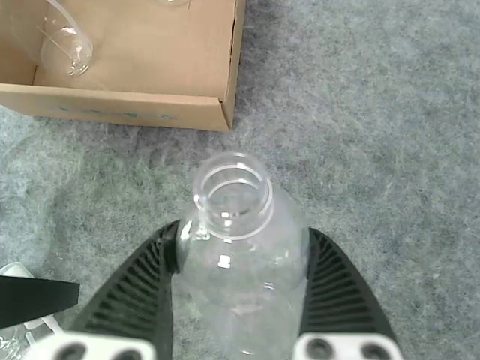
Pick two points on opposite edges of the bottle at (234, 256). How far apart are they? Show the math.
Actual size ≈ 4.7 cm
Edge pixels: (178, 256), (307, 256)
Size in the image = 307 - 178 = 129 px
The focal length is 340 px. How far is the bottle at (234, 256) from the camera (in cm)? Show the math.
Depth = focal length × actual size / size in the image = 340 × 4.7 / 129 = 12.4 cm
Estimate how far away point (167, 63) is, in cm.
25.5
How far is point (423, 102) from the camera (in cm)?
23.9
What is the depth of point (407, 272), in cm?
21.7
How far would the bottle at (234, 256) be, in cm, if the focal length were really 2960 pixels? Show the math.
Depth = focal length × actual size / size in the image = 2960 × 4.7 / 129 = 107.8 cm
